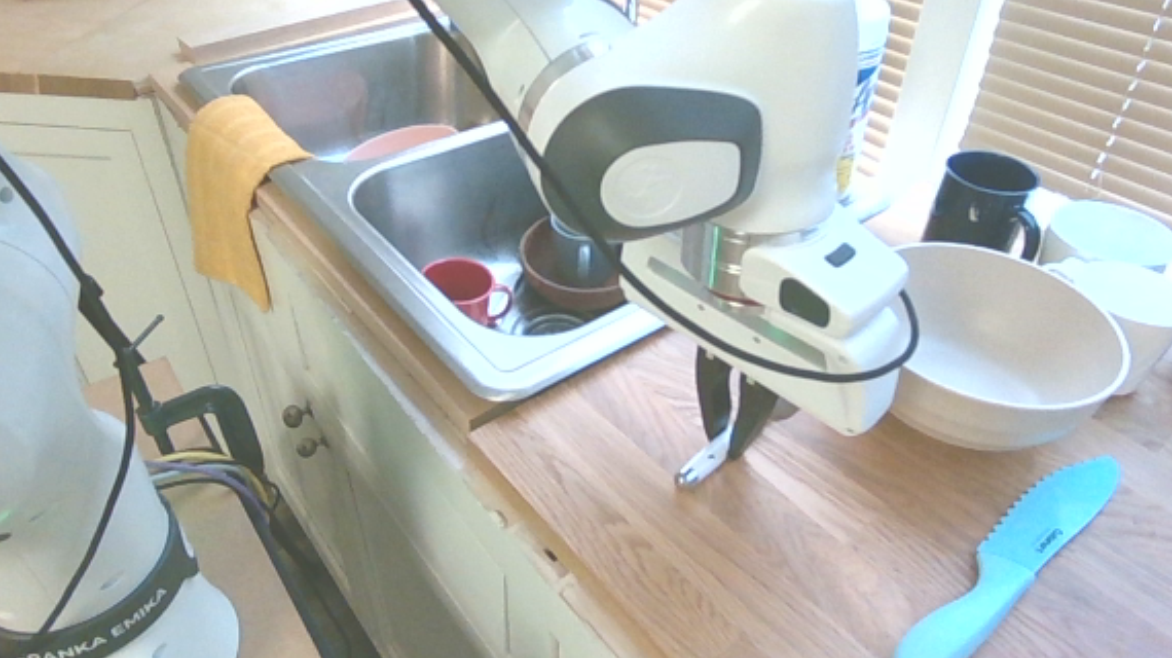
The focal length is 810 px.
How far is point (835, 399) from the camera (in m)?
0.467
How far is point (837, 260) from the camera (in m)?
0.439
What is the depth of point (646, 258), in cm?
55.1
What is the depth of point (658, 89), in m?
0.369
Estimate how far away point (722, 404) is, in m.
0.574
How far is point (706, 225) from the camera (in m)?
0.450
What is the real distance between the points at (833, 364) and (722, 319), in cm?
8.0
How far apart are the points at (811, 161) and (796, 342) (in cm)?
11.8
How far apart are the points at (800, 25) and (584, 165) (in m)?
0.117
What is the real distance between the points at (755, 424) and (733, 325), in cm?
9.0
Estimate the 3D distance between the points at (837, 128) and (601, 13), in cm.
13.9
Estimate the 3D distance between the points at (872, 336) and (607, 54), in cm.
21.0
